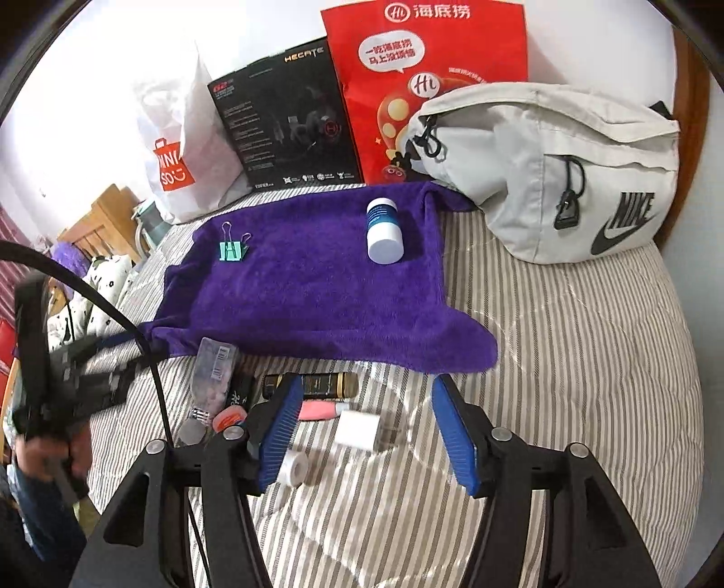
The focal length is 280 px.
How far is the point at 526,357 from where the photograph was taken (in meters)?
0.206

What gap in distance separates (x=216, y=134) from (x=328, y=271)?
319 millimetres

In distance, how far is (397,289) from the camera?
263mm

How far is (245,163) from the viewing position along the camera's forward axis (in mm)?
398

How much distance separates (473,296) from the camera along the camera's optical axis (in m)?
0.250

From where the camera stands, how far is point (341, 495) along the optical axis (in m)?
0.172

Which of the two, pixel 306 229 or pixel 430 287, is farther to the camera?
pixel 306 229

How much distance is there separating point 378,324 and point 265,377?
114 millimetres

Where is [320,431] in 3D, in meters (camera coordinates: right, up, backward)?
(-0.038, -0.099, -0.205)

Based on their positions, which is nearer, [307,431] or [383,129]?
[307,431]

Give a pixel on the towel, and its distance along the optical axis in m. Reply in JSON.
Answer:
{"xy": [312, 290], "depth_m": 0.285}

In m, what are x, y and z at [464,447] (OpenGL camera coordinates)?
(0.030, -0.044, -0.076)

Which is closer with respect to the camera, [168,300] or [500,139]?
[500,139]

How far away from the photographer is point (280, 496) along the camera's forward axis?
0.577 feet

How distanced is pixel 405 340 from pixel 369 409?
0.063 meters

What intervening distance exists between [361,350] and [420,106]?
277 millimetres

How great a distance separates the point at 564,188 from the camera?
17.7 cm

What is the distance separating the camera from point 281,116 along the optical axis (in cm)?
31.7
